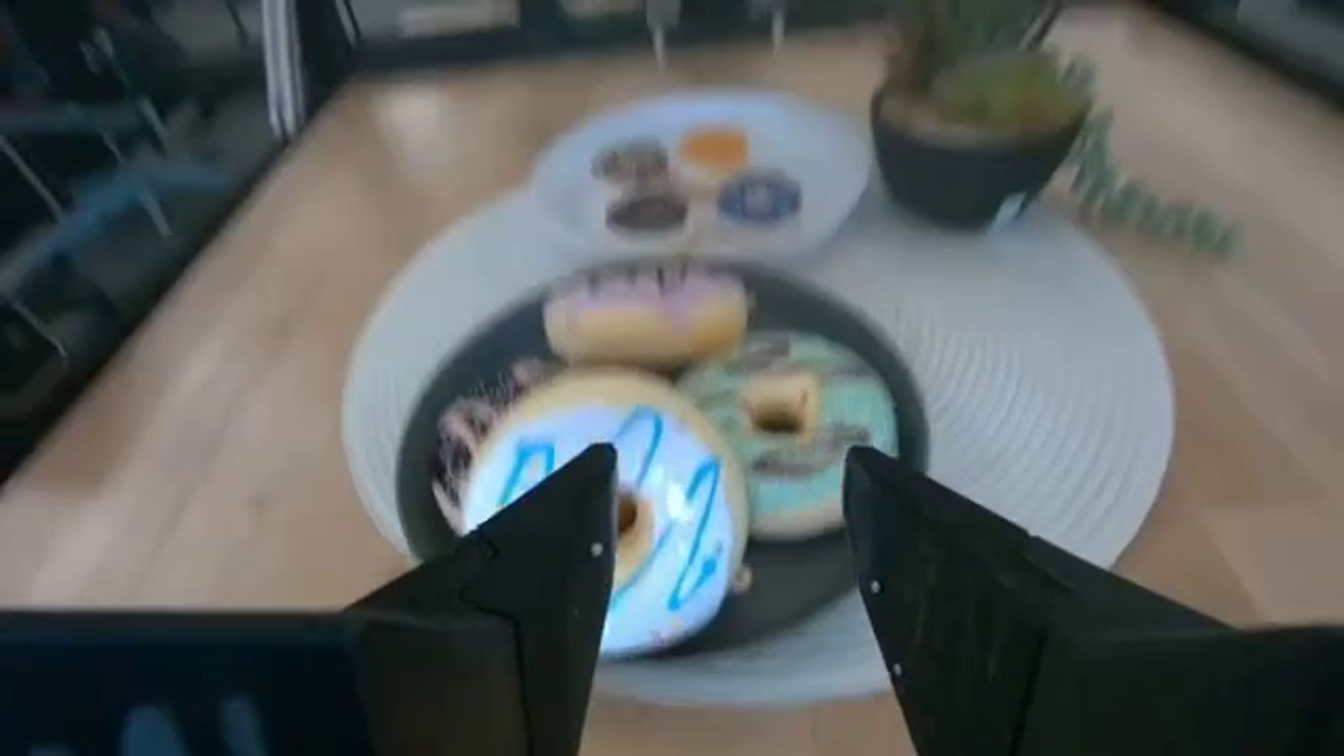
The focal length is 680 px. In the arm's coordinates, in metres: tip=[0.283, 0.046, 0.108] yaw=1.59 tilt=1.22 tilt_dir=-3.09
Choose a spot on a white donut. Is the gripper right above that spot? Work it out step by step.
White donut: pixel (618, 408)
Spot straight below the gripper: below the image
Offset right in the image ≈ -0.031 m
Offset up in the image ≈ 0.073 m
Image right, in the arm's axes = (cos(yaw), sin(yaw)) = (cos(1.59), sin(1.59)) = (-0.019, 1.000)
Image up, in the arm's axes = (-sin(yaw), cos(yaw)) = (-1.000, -0.019)
Move = offset right × image right + offset up × image up = -0.031 × (-0.019, 1.000) + 0.073 × (-1.000, -0.019) = (-0.072, -0.032) m
New position = tip + move = (0.283, 0.046) + (-0.072, -0.032) = (0.211, 0.014) m
Distance to move = √((-0.072)² + (-0.032)²) = 0.079 m
Lined up (within 0.02 m)? 0.079 ≥ 0.02, so no
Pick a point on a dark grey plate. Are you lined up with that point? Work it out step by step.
Dark grey plate: pixel (805, 568)
Spot straight below the gripper: below the image
Offset right in the image ≈ 0.020 m
Offset up in the image ≈ 0.049 m
Image right, in the arm's axes = (cos(yaw), sin(yaw)) = (cos(1.59), sin(1.59)) = (-0.019, 1.000)
Image up, in the arm's axes = (-sin(yaw), cos(yaw)) = (-1.000, -0.019)
Move = offset right × image right + offset up × image up = 0.020 × (-0.019, 1.000) + 0.049 × (-1.000, -0.019) = (-0.049, 0.019) m
New position = tip + move = (0.283, 0.046) + (-0.049, 0.019) = (0.234, 0.065) m
Distance to move = √((-0.049)² + 0.019²) = 0.053 m
Lined up (within 0.02 m)? 0.053 ≥ 0.02, so no
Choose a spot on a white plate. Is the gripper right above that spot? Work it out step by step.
White plate: pixel (805, 139)
Spot straight below the gripper: below the image
Offset right in the image ≈ 0.065 m
Offset up in the image ≈ 0.340 m
Image right, in the arm's axes = (cos(yaw), sin(yaw)) = (cos(1.59), sin(1.59)) = (-0.019, 1.000)
Image up, in the arm's axes = (-sin(yaw), cos(yaw)) = (-1.000, -0.019)
Move = offset right × image right + offset up × image up = 0.065 × (-0.019, 1.000) + 0.340 × (-1.000, -0.019) = (-0.341, 0.059) m
New position = tip + move = (0.283, 0.046) + (-0.341, 0.059) = (-0.058, 0.105) m
Distance to move = √((-0.341)² + 0.059²) = 0.346 m
Lined up (within 0.02 m)? 0.346 ≥ 0.02, so no
